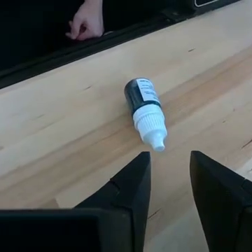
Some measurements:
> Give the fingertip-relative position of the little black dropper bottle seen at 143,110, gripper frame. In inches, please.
0.6 in to the left; 0.7 in up; 1.0 in forward.
